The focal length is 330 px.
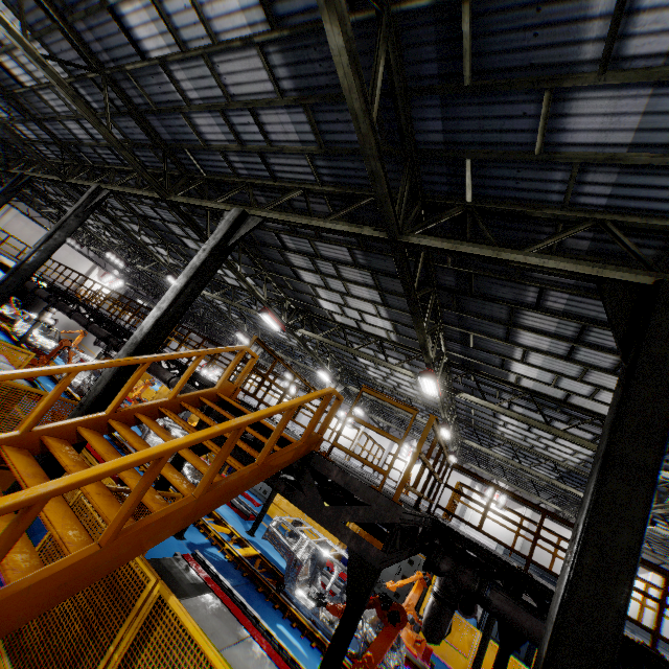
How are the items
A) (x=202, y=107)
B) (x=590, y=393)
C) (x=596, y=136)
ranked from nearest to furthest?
(x=596, y=136) → (x=202, y=107) → (x=590, y=393)

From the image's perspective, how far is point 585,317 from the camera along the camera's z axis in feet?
22.7

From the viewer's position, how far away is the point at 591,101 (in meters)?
3.87

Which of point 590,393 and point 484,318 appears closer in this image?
point 484,318

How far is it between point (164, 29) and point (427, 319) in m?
8.11

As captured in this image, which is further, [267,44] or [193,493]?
[267,44]

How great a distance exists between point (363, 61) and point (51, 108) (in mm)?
12259

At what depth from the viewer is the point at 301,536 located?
9.76 meters

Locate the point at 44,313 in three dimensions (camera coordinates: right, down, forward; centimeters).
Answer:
(-1538, -114, 1773)

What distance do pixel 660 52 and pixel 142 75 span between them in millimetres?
9093

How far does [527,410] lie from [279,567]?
10.7m

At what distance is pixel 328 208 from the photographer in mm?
8070

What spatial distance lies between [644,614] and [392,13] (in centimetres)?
3591

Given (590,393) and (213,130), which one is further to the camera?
(590,393)

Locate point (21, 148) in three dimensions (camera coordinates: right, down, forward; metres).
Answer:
(-16.04, -9.51, 17.14)

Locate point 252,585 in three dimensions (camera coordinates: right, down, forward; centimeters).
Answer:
(-234, 716, 952)

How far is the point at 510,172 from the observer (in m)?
5.09

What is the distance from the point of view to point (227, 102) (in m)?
6.80

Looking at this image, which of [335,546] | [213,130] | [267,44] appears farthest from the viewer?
[335,546]

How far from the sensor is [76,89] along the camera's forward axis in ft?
30.8

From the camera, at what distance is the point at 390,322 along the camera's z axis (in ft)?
39.5

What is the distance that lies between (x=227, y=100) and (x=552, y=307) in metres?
7.99

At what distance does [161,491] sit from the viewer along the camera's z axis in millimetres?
5953
